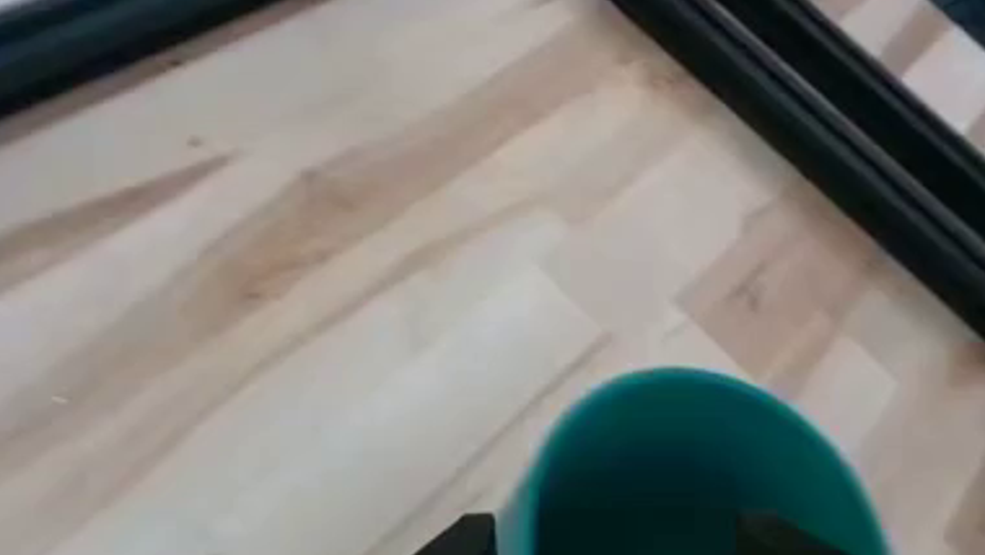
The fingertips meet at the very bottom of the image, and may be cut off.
- Euclidean distance to the teal cup from fingertips: 0.085 metres
